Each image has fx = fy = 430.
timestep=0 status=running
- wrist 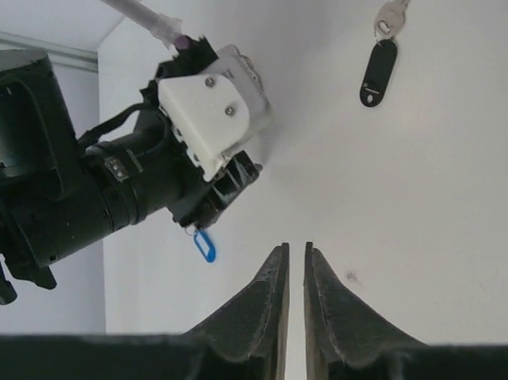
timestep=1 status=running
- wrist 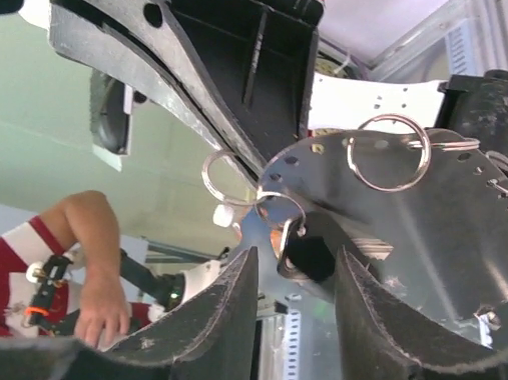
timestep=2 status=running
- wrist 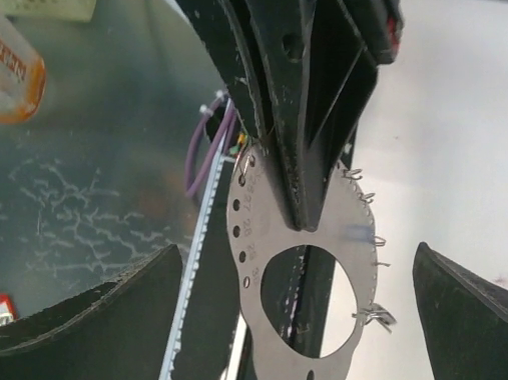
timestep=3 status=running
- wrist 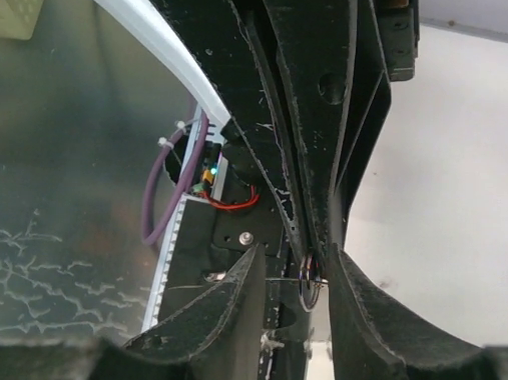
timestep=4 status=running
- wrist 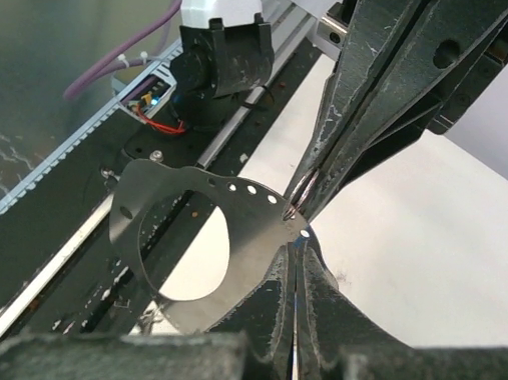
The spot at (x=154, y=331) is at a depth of 404 millimetres.
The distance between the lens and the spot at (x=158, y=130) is 503 millimetres.
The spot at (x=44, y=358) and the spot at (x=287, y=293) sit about 71 millimetres from each other.
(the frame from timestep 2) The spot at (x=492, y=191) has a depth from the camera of 490 millimetres.
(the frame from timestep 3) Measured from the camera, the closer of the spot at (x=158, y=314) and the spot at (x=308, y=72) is the spot at (x=308, y=72).
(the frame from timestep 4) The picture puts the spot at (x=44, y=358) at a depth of 34 millimetres.
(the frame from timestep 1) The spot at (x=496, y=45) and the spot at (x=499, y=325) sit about 351 millimetres from each other.
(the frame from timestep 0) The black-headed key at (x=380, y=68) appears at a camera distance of 308 millimetres.
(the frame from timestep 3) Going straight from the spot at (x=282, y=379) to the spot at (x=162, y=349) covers 382 millimetres.
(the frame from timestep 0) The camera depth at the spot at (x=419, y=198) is 280 millimetres.
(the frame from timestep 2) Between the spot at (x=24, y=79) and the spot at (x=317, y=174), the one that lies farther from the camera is the spot at (x=24, y=79).
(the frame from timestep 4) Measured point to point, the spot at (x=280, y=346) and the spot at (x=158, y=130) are 456 millimetres apart.
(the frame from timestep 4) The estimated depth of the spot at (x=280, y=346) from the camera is 71 millimetres.
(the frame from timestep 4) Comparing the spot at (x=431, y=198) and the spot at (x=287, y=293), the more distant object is the spot at (x=431, y=198).
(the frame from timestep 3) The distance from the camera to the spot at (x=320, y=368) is 417 millimetres.
